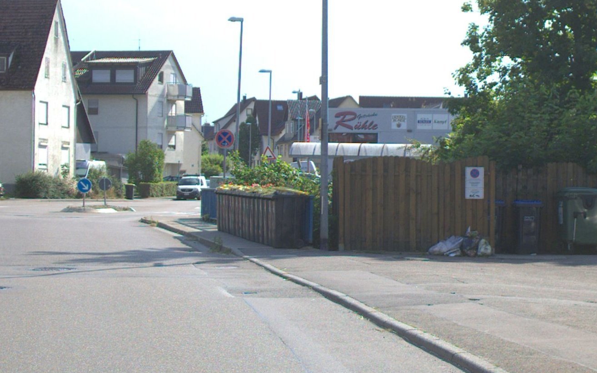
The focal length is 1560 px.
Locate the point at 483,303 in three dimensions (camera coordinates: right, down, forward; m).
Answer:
(2.08, 1.31, 17.50)

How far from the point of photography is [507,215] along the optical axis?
29.6m

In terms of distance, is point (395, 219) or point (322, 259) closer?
point (322, 259)

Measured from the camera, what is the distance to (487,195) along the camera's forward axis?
97.2 feet

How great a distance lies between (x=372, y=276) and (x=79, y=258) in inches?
261

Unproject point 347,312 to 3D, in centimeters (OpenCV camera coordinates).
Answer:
(57, 143, 1783)

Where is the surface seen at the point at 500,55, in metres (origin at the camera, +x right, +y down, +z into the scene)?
(5.42, -3.49, 41.79)

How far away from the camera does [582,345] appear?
13.5m

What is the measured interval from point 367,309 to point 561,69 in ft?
76.4

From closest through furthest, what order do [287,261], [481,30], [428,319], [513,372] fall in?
[513,372]
[428,319]
[287,261]
[481,30]

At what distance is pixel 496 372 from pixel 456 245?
689 inches

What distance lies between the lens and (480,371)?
12.0m

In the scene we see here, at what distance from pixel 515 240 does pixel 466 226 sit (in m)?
1.92

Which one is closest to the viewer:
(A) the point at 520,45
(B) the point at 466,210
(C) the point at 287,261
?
(C) the point at 287,261

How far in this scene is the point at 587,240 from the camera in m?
30.6

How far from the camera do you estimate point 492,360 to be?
12.8m

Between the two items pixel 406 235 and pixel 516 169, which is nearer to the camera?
pixel 406 235

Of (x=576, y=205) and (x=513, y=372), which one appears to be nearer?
(x=513, y=372)

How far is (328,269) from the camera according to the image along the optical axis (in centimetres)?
2447

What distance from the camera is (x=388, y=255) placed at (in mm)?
27473

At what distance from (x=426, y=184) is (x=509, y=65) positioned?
1521 cm

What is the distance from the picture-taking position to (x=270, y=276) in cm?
2334

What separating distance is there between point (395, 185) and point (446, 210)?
108cm
